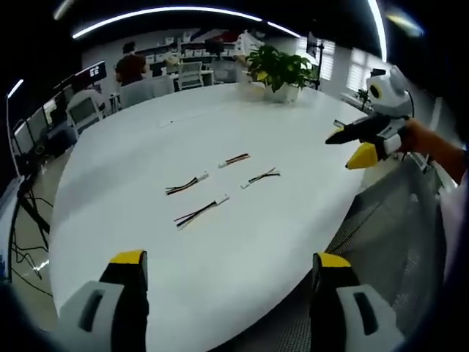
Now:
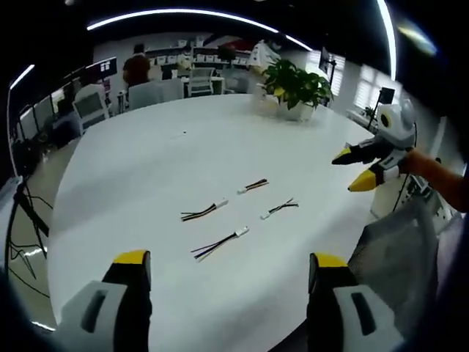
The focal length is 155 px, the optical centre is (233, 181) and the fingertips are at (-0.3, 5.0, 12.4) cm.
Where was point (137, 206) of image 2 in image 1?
[128, 188]
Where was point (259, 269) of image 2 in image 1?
[238, 234]
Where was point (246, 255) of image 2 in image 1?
[226, 221]
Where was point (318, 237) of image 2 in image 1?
[302, 206]
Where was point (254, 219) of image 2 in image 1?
[234, 188]
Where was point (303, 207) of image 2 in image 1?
[285, 176]
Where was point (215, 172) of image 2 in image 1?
[198, 151]
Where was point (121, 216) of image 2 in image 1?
[114, 199]
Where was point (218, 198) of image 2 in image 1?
[199, 172]
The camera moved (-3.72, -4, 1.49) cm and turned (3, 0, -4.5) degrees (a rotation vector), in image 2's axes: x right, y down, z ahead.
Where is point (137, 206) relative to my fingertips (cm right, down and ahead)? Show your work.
In image 1: (128, 188)
Lens distortion: too large to triangulate
Depth by eye ≈ 26.4 cm
Right of the camera ≈ -19.1 cm
Down from the camera ≈ 4.9 cm
From the fingertips = (right, down, depth) − fingertips = (-19.1, 4.9, 26.4) − (-0.3, 5.0, 12.4) = (-18.8, -0.1, 14.0) cm
Between the fingers? no
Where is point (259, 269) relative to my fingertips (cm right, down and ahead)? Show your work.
In image 1: (238, 234)
Lens distortion: too large to triangulate
Depth by eye ≈ 20.2 cm
Right of the camera ≈ 3.8 cm
Down from the camera ≈ 13.0 cm
From the fingertips = (right, down, depth) − fingertips = (3.8, 13.0, 20.2) − (-0.3, 5.0, 12.4) = (4.1, 8.0, 7.8) cm
Between the fingers? no
